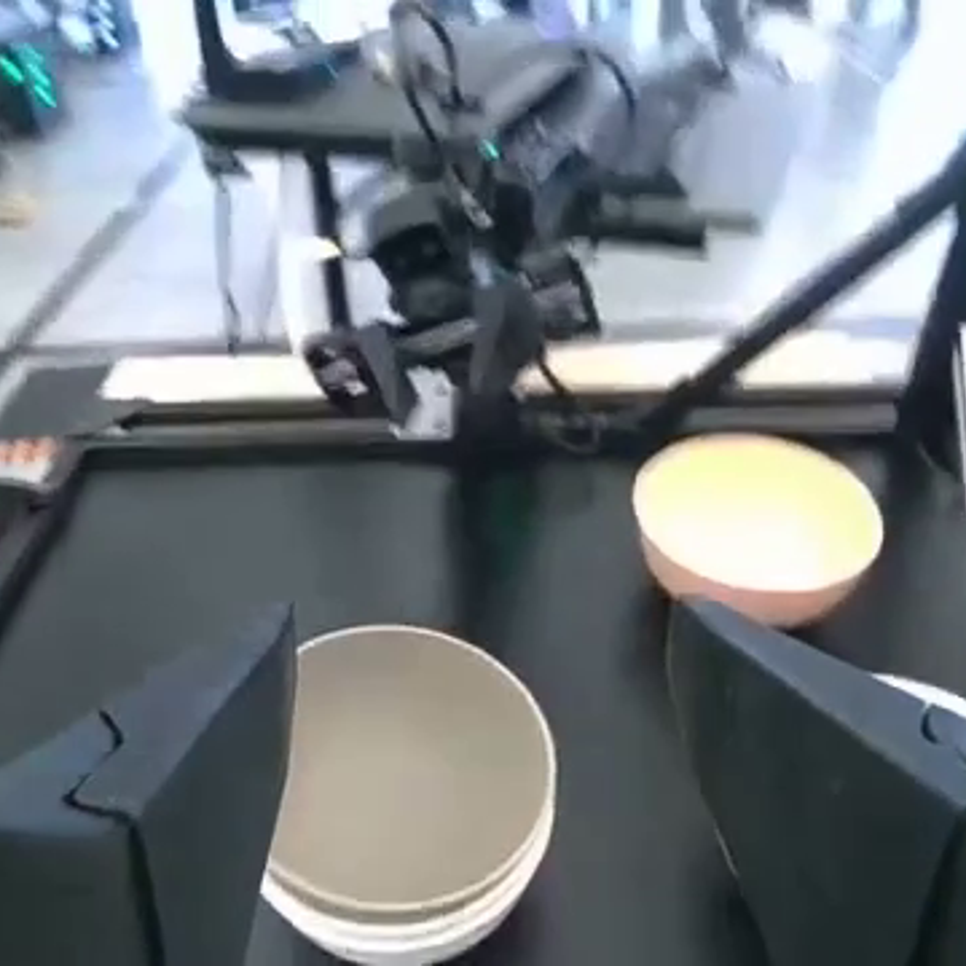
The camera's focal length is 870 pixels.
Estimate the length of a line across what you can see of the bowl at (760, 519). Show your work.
Physical span ≈ 14.8 cm
Edges: (635, 489), (874, 562)
Apparent span = sqrt((874 - 635)^2 + (562 - 489)^2) = 250 px
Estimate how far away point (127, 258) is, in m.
3.43
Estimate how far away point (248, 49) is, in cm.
112.2
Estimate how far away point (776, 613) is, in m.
0.52
